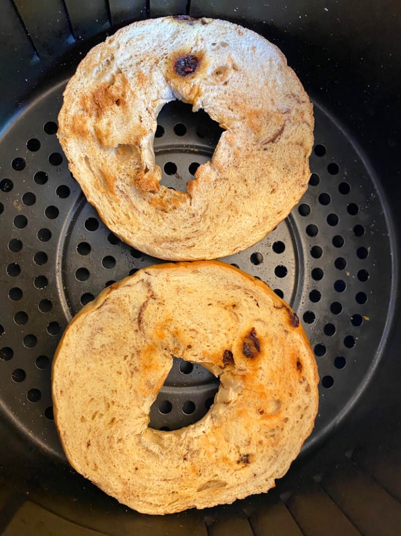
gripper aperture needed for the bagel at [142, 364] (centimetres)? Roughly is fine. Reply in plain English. Somewhere near 10 centimeters.
